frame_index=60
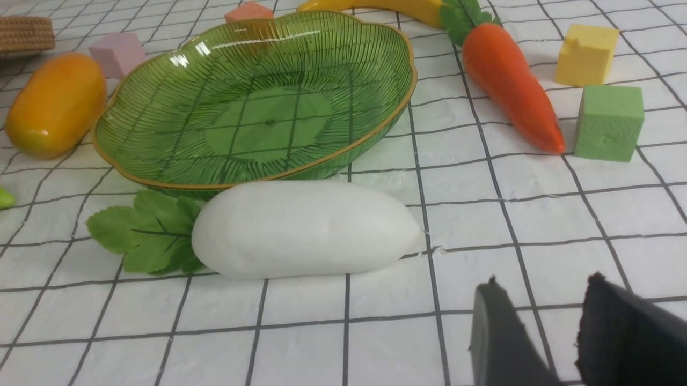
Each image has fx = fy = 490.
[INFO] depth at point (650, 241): 264 millimetres
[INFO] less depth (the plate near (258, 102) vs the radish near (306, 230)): the radish
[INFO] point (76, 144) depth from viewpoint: 423 millimetres
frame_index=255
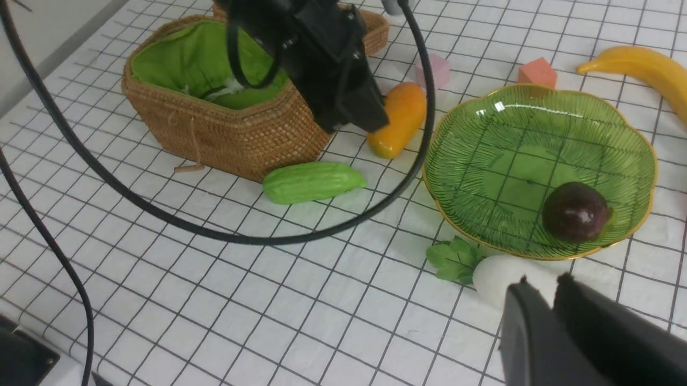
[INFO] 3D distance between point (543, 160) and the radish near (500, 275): 198 millimetres
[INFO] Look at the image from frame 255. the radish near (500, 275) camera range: 478 millimetres
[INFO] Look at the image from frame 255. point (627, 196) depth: 545 millimetres
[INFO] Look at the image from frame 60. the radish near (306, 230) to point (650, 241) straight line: 185 millimetres
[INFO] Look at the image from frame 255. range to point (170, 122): 624 millimetres
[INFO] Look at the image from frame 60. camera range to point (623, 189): 294 millimetres
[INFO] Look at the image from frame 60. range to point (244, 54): 466 millimetres
